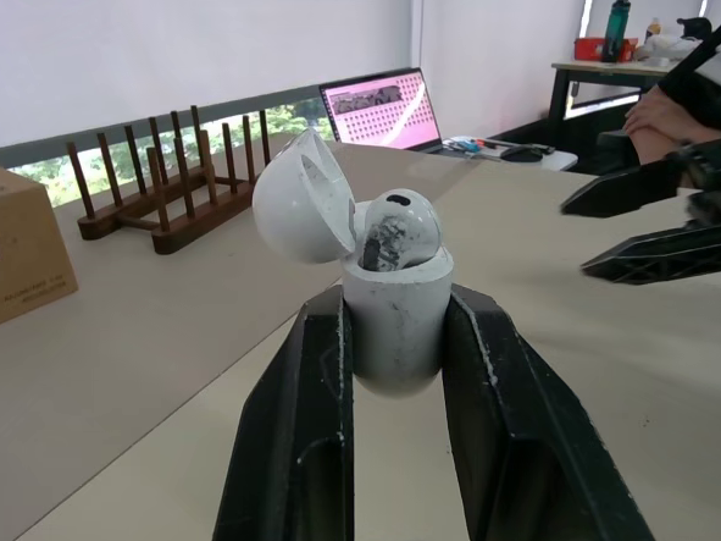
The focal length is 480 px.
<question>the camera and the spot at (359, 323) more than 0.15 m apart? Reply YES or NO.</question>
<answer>NO</answer>
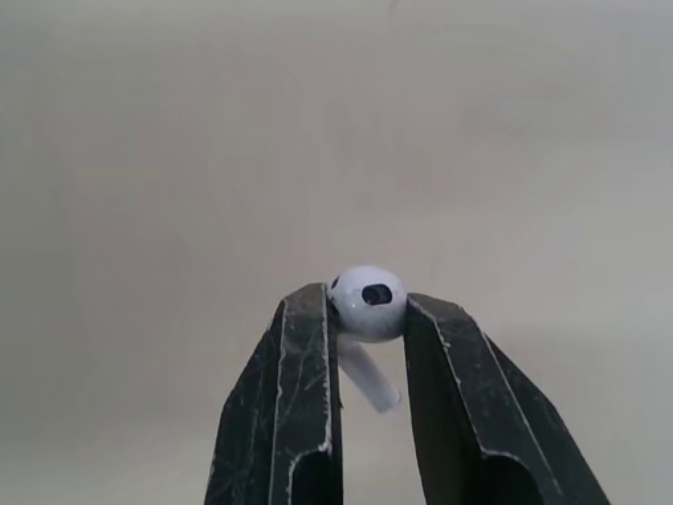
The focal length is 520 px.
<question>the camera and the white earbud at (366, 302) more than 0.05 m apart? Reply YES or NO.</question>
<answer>YES</answer>
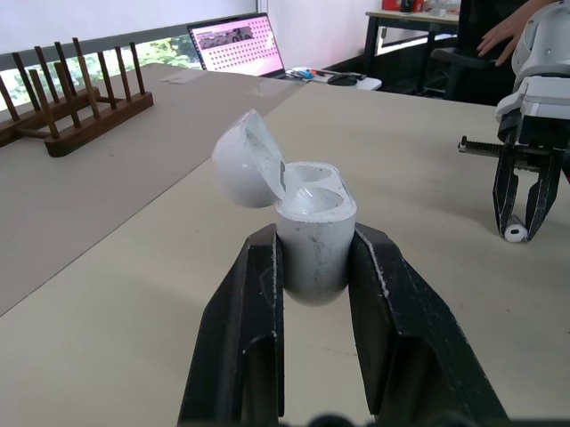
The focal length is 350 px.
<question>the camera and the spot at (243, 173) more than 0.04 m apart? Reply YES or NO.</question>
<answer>YES</answer>
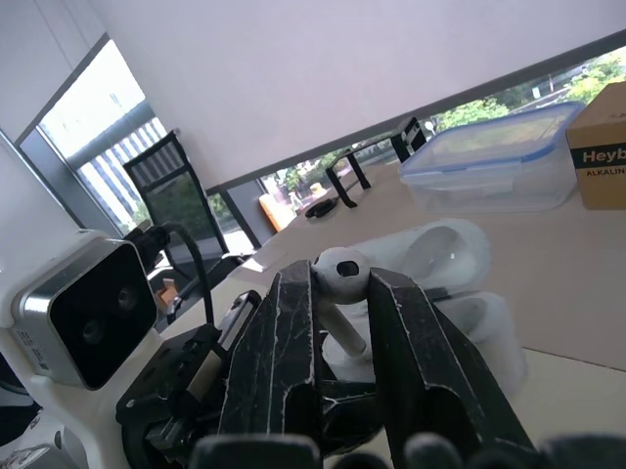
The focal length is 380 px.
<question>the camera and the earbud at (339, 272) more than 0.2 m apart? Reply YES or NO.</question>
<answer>NO</answer>
